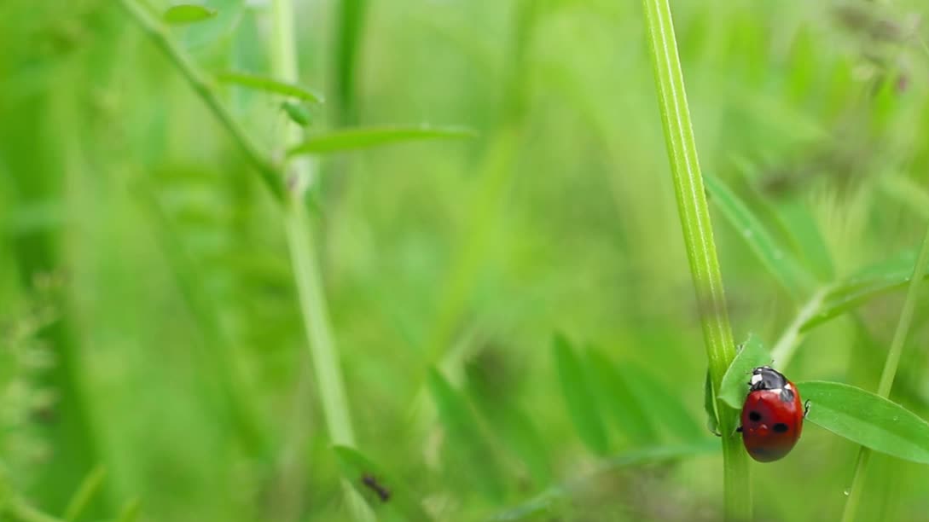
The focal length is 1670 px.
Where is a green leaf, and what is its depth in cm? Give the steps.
Location: (374, 136)
Opposite edges: (287, 152), (472, 130)
Apparent size = √((472 - 287)² + (152 - 130)²) = 186 px
True size ≈ 1.6 cm
Distance from the camera = focal length × true size / apparent size = 1670 × 1.6 / 186 = 14.4 cm
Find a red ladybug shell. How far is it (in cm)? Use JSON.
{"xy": [770, 415], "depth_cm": 12.2}
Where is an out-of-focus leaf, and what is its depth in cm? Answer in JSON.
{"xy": [891, 283], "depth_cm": 13.4}
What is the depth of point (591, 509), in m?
0.13
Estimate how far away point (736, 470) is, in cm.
12.0
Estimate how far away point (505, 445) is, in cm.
15.6
